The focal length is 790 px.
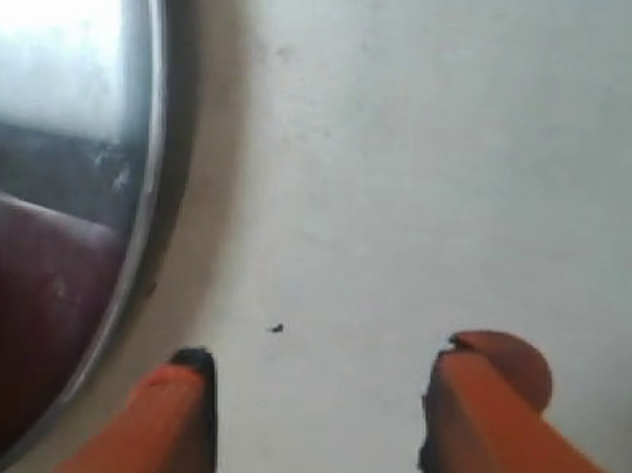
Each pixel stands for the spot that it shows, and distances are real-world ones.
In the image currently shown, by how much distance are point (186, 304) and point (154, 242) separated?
0.062ft

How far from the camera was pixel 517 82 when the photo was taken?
0.520ft

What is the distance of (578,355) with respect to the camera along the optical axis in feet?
0.52

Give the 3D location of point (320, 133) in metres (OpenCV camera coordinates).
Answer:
(0.001, -0.024, 0.181)

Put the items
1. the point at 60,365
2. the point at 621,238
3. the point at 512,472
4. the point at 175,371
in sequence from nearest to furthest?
the point at 512,472
the point at 175,371
the point at 621,238
the point at 60,365

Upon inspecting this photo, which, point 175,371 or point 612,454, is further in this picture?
point 612,454

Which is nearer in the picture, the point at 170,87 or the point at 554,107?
the point at 554,107

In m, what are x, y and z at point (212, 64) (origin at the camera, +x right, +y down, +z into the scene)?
(-0.026, -0.043, 0.195)

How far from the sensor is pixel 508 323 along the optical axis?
0.537 feet

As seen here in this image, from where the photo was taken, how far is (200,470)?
0.11 metres

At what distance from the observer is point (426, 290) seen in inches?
6.77

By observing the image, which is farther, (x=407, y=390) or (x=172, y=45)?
(x=172, y=45)

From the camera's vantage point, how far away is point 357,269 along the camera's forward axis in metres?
0.18

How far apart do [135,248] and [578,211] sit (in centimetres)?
10.6

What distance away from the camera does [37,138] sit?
0.22 meters

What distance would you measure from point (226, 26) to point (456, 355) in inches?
4.35

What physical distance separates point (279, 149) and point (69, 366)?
0.09 m

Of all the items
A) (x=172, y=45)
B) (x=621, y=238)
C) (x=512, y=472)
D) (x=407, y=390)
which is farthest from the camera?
(x=172, y=45)

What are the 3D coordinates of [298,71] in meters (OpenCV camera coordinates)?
(-0.004, -0.039, 0.183)

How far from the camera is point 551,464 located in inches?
3.38

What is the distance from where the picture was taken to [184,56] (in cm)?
19.8

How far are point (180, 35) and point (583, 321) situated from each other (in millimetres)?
118

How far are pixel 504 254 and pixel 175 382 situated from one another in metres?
0.08
